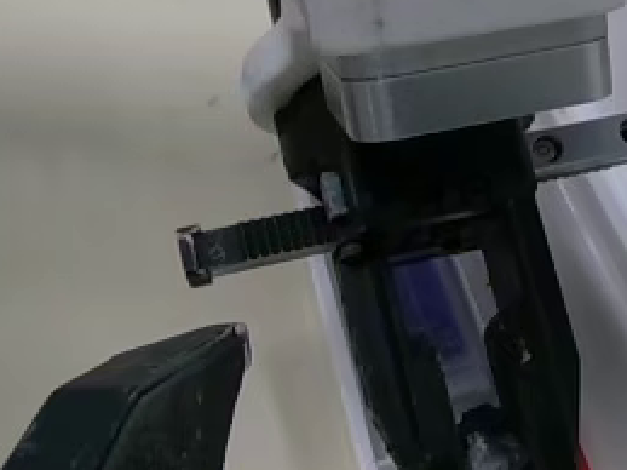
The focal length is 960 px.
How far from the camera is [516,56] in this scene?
0.144m

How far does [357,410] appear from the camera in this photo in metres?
0.255

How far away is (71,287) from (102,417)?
9.00 inches

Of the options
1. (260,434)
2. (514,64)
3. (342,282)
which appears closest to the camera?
(514,64)

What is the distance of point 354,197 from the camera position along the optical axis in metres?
0.188

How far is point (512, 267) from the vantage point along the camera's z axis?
0.625 feet

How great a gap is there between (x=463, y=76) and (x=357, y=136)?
2.0 cm

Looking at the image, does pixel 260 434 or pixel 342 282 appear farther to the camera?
pixel 260 434

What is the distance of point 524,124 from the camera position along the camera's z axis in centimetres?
18.8

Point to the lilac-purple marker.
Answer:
[429,308]

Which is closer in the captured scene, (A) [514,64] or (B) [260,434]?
(A) [514,64]

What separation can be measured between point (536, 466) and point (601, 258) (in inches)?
4.16

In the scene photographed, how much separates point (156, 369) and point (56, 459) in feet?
0.045

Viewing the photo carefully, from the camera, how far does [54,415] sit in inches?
3.10

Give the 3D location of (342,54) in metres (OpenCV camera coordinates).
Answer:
(0.005, -0.027, 0.145)

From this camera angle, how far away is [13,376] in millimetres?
281

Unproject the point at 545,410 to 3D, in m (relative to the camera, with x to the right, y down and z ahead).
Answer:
(0.047, 0.036, 0.191)

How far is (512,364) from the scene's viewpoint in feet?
0.634
